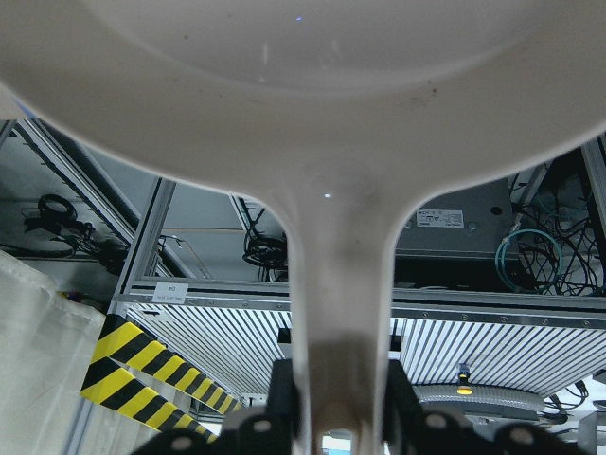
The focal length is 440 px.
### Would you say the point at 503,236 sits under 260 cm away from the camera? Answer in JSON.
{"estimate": true}

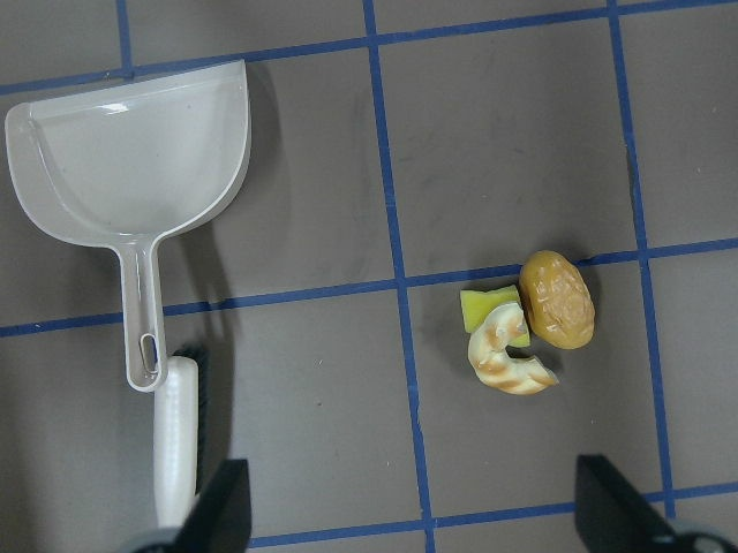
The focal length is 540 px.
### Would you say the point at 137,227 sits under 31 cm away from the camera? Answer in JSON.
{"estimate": false}

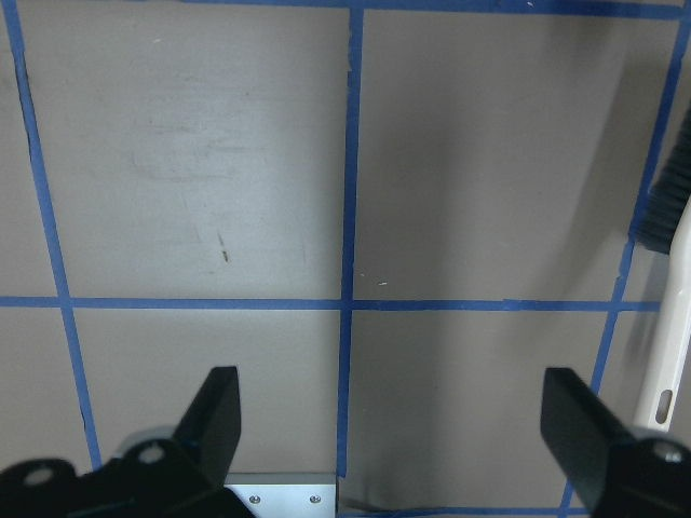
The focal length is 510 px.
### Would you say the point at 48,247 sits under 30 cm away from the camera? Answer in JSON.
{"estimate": false}

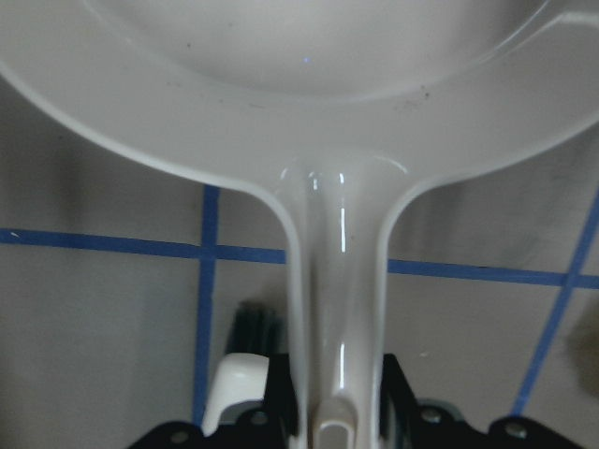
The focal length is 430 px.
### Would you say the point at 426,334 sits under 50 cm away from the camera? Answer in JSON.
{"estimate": true}

